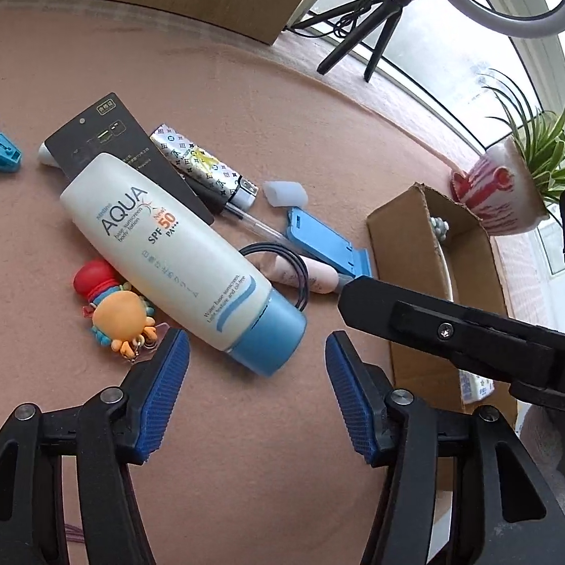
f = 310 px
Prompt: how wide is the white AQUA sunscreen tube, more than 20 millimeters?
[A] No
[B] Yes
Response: B

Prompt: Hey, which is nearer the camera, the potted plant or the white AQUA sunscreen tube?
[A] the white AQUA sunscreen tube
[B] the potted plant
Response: A

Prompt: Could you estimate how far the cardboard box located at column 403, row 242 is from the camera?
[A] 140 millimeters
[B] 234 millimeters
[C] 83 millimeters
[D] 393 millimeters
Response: B

